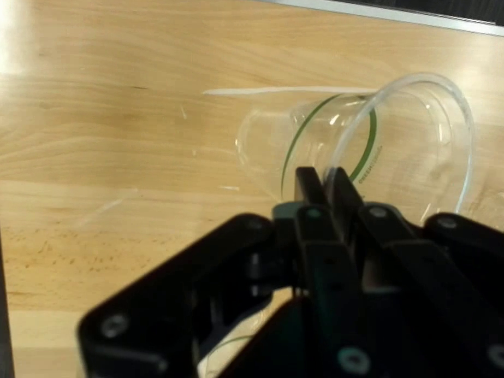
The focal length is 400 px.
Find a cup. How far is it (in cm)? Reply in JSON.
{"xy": [392, 134], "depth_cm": 35.6}
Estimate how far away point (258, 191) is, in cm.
35.9
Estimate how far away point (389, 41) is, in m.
0.33
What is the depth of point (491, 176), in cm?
38.5
